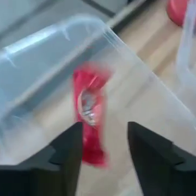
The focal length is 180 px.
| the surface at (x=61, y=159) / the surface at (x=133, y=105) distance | 303 millimetres. |
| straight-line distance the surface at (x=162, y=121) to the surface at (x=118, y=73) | 134 millimetres. |
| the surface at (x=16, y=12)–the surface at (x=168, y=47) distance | 1923 millimetres. |
